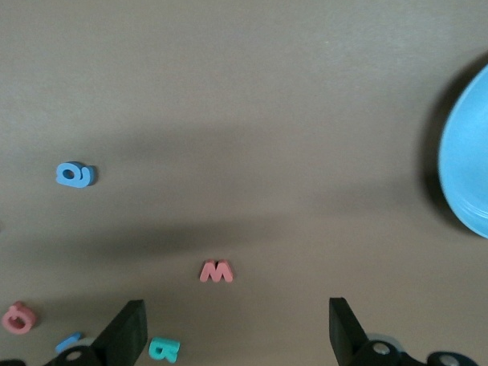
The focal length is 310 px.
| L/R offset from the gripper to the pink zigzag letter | 0.039m to the left |
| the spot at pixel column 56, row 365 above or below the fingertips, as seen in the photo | below |
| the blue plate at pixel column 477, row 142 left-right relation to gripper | right |
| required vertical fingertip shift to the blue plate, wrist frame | 0.090m up |
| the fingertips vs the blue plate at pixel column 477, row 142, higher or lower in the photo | lower |
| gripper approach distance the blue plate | 0.144m |
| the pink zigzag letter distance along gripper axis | 0.169m |
